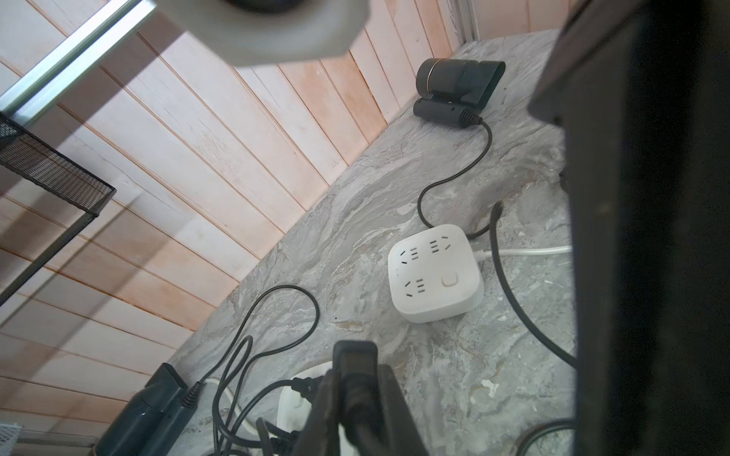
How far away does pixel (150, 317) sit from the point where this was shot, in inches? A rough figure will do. Its depth is about 19 in.
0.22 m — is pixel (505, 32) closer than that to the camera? no
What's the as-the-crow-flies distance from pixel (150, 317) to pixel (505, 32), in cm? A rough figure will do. They're about 91 cm apart.
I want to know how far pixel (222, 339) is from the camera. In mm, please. It's 454 mm away.
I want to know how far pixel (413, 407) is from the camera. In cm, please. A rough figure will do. 24 cm or so.
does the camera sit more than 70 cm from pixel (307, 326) no
